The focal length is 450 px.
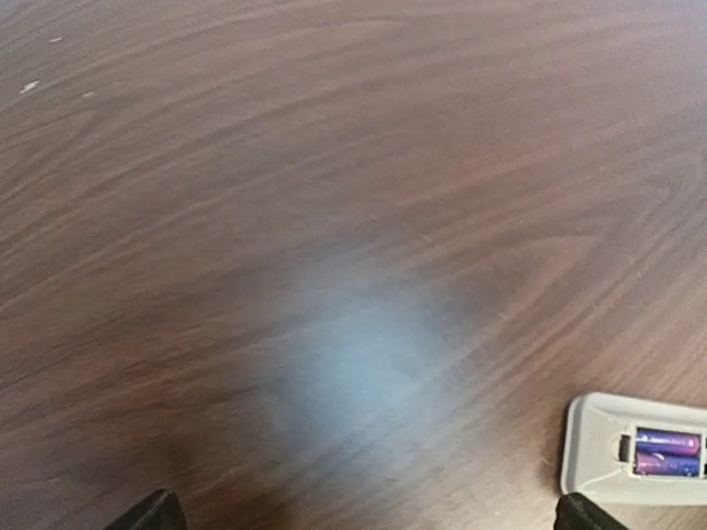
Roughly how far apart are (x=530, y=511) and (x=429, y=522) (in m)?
0.046

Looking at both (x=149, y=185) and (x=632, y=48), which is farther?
(x=632, y=48)

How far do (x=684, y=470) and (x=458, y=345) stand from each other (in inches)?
4.97

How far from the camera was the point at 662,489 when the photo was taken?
150mm

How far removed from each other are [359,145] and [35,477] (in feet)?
0.739

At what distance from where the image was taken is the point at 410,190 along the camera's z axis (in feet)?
0.722

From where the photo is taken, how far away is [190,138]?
22.4 cm

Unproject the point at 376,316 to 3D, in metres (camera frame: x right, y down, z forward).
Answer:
(0.010, 0.022, 0.193)

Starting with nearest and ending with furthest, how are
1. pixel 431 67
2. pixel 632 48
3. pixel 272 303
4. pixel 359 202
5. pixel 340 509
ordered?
pixel 340 509, pixel 272 303, pixel 359 202, pixel 431 67, pixel 632 48

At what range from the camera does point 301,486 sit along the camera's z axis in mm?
162

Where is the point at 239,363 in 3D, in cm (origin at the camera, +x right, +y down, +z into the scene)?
(-4.8, 4.1, 18.0)

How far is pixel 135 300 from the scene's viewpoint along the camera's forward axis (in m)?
0.187

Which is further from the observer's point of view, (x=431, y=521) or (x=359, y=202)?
(x=359, y=202)

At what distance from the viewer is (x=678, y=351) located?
0.198m

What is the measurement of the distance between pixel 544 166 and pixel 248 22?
0.683 ft

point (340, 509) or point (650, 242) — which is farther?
point (650, 242)

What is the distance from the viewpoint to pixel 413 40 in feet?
0.880

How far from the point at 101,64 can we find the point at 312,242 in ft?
0.638

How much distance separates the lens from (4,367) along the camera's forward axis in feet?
0.549

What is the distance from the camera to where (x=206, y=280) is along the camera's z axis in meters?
0.194

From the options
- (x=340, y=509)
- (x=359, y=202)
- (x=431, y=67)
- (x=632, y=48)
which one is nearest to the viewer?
(x=340, y=509)

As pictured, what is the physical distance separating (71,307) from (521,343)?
0.687ft

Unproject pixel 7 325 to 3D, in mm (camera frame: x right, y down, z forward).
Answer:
(-170, 27, 176)
